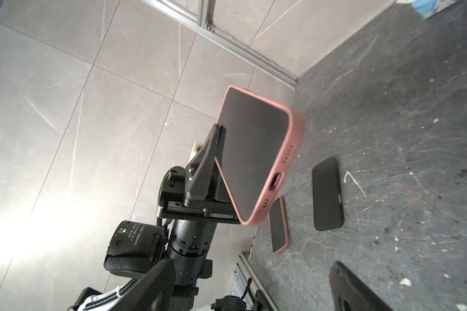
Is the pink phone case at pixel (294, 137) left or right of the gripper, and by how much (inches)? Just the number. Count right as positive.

0.9

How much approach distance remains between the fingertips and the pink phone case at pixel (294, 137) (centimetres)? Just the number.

2.7

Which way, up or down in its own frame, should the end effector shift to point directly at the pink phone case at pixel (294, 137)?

up

